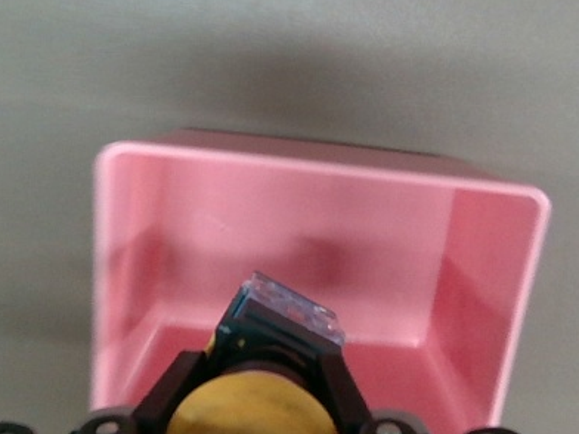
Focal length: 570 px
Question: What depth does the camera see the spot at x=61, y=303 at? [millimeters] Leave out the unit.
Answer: 264

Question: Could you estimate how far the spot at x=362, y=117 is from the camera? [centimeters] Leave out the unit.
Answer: 23.9

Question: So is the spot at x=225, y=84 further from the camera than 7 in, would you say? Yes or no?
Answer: yes

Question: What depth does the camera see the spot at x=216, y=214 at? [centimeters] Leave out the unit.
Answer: 25.0

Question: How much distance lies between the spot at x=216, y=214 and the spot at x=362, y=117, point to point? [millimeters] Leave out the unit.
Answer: 76

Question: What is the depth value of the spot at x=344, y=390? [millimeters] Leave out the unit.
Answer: 141

